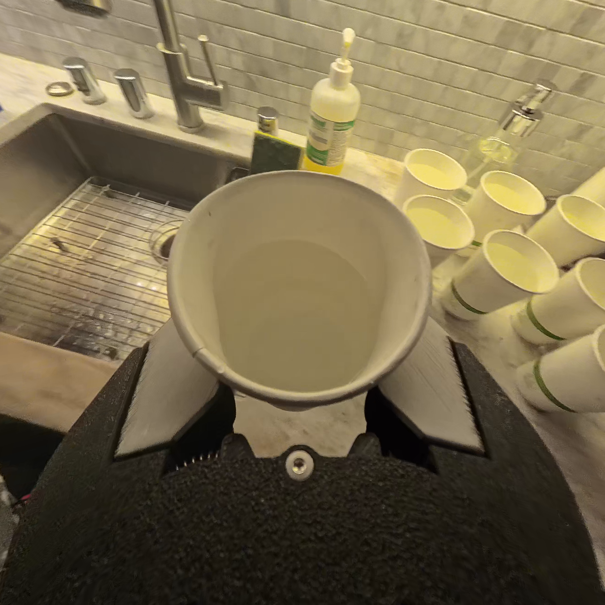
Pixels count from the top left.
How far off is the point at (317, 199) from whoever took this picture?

approx. 11.2 centimetres

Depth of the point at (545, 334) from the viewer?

approx. 34.5 centimetres

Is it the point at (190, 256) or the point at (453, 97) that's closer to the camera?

the point at (190, 256)

